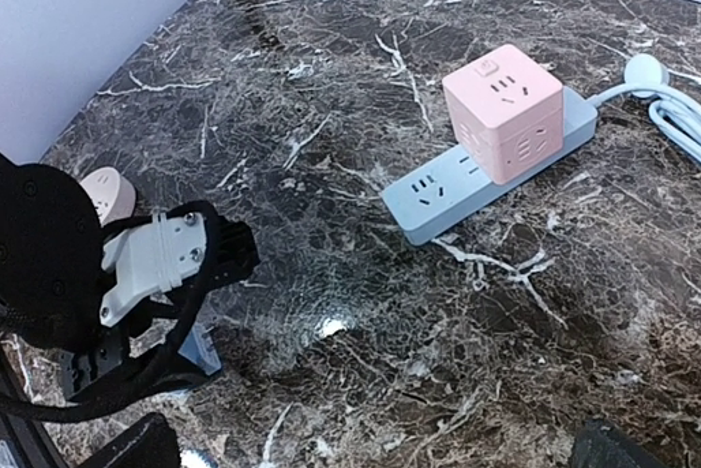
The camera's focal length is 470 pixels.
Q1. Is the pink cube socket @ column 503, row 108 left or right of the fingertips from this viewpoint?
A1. Right.

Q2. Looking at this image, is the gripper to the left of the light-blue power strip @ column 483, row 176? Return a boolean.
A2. True

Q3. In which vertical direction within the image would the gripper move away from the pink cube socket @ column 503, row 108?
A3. Down.

